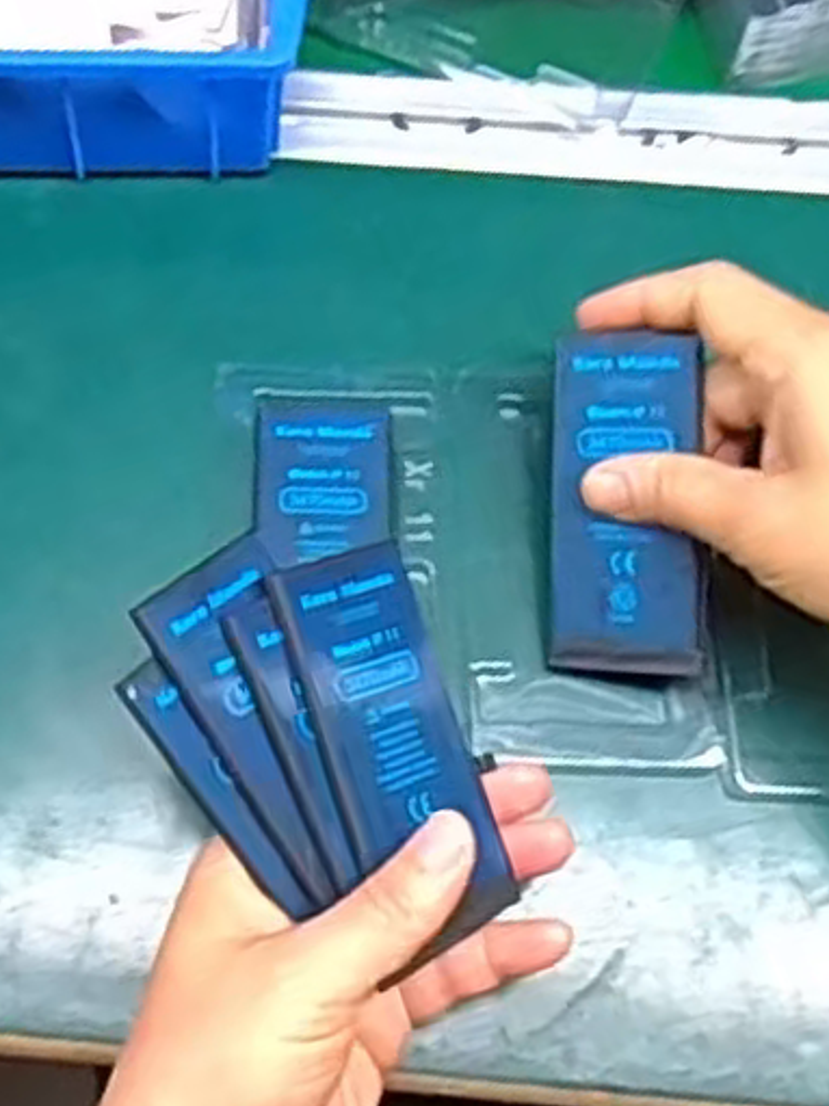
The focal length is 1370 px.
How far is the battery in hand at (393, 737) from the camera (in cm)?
36.0
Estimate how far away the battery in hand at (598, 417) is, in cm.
40.4
